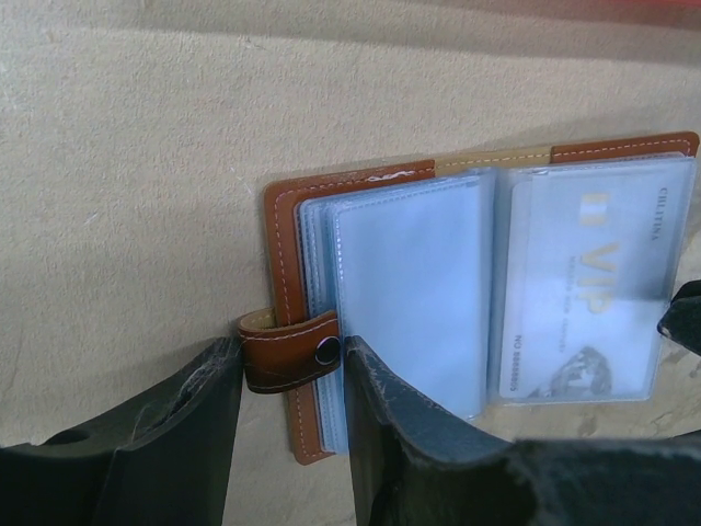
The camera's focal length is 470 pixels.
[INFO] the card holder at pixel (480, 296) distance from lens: 17.2cm
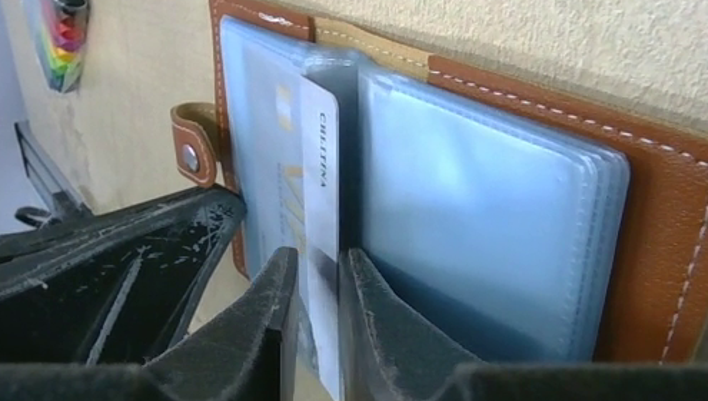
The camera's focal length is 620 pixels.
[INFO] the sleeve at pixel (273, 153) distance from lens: 16.8cm
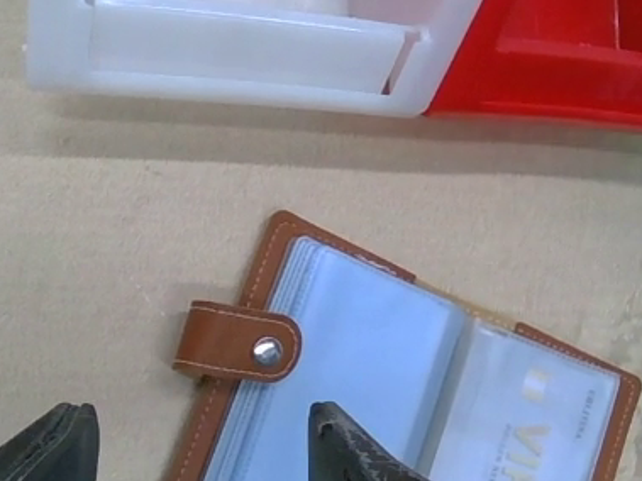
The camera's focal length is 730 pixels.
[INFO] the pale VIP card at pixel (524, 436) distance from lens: 26.0cm
